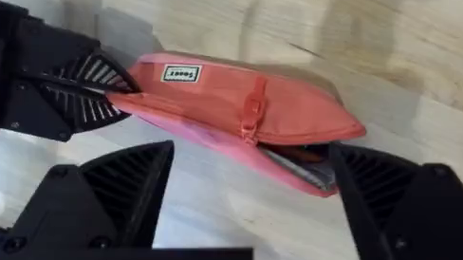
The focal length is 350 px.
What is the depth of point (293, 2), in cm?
32.9
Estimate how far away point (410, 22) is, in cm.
31.6
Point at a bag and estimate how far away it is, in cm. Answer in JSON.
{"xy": [257, 115], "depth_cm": 28.4}
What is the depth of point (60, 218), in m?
0.117
